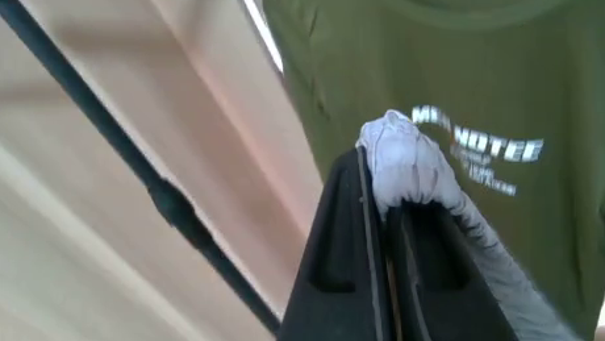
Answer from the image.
- how far the surface at (241, 200) from the surface at (514, 9)
- ~54.4 cm
- If I'm looking through this camera, how far away is the surface at (451, 0)?
- ~32.1 cm
- What's the distance to the surface at (241, 200) from the camera position?
- ~74.0 cm
- Let me know the depth of the surface at (119, 111).
- ~59.2 cm
